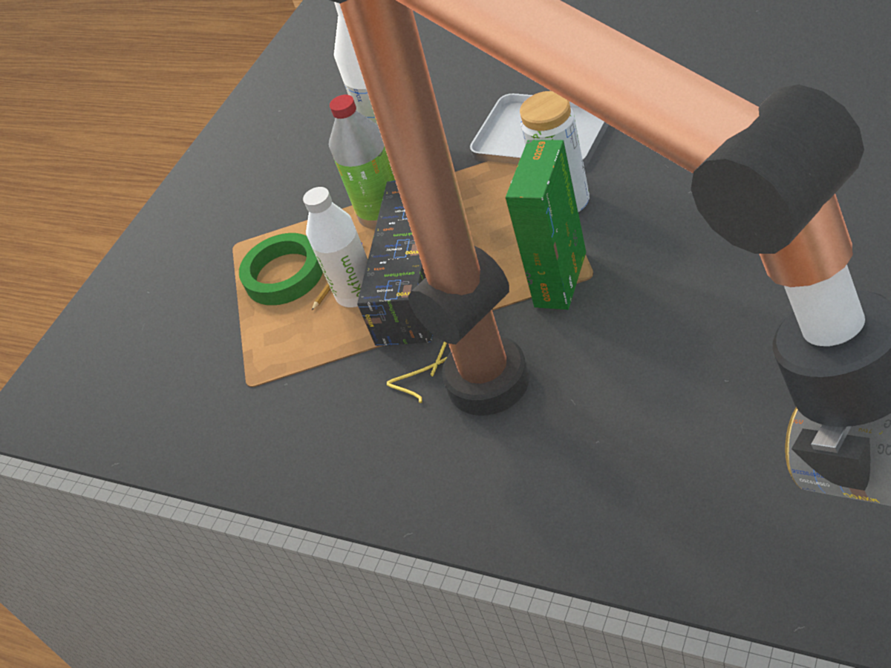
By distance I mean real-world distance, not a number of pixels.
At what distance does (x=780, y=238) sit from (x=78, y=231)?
7.929 feet

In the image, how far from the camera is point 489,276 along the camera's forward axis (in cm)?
108.4

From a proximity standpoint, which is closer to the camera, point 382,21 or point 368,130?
point 382,21

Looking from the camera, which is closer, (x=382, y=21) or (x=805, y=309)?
(x=805, y=309)

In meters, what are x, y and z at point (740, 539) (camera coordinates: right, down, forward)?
(0.272, 0.190, 1.015)

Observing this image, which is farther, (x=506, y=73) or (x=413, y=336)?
(x=506, y=73)

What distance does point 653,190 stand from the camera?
4.448 ft

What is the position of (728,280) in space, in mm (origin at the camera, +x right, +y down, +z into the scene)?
(315, -59, 1229)

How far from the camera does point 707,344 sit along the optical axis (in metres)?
1.176

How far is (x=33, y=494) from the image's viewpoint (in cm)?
106.3

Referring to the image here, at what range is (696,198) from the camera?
668 millimetres

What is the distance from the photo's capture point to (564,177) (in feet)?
3.933

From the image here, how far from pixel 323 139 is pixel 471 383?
573 millimetres

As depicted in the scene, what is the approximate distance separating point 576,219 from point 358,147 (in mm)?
283

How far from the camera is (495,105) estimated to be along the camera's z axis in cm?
152.4

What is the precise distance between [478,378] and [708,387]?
0.239 metres

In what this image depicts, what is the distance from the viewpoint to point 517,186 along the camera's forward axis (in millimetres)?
1151
